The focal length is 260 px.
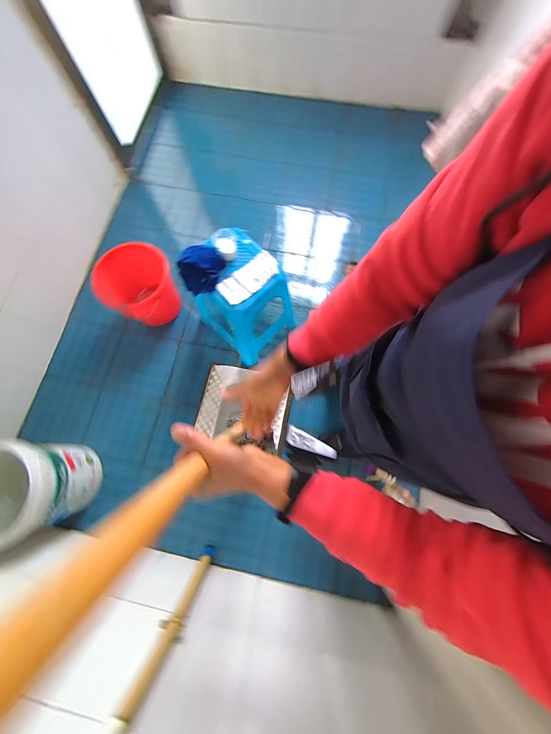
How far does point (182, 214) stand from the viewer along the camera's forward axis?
145.0cm

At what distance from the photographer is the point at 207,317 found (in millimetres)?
1146

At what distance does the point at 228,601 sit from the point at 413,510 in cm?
87.2

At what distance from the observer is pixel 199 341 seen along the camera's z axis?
4.195 feet

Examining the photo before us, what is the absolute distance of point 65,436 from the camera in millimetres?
1158

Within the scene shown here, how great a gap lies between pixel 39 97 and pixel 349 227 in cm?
147.8

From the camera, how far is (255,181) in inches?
57.85

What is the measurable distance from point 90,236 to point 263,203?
40.51 inches

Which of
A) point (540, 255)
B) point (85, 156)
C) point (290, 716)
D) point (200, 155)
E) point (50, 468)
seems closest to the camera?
point (540, 255)

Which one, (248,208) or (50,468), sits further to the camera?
(248,208)

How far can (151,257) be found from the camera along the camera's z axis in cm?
111.5

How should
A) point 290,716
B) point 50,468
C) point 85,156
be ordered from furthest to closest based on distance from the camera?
point 85,156, point 50,468, point 290,716

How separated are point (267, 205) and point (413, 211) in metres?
1.43

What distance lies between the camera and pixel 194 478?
262 millimetres

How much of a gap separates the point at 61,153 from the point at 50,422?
1.29m

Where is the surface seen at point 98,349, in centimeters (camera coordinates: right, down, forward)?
(-89.6, -8.7, 130.9)

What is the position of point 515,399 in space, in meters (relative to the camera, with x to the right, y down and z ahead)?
(0.143, 0.019, 0.154)

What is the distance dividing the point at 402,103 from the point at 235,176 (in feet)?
3.52

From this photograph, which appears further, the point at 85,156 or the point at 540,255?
the point at 85,156

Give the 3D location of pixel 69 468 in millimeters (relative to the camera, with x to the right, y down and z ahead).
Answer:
(-768, 379, 966)

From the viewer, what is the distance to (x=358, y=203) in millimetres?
1407

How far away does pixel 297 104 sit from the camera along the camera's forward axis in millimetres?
1612

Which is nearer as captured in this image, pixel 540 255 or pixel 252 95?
pixel 540 255
